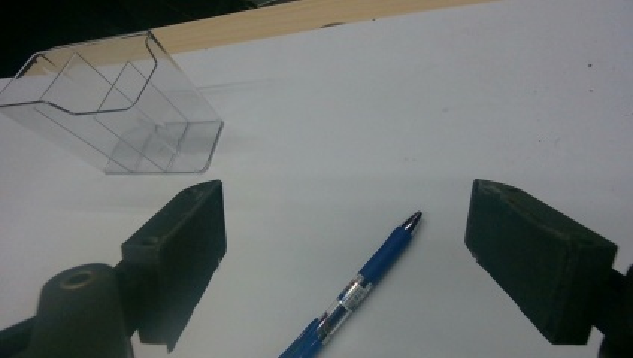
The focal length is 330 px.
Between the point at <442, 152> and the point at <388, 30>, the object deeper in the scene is the point at <388, 30>.
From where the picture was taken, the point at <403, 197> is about 22.0 centimetres away.
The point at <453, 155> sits 22.4 centimetres from the camera.
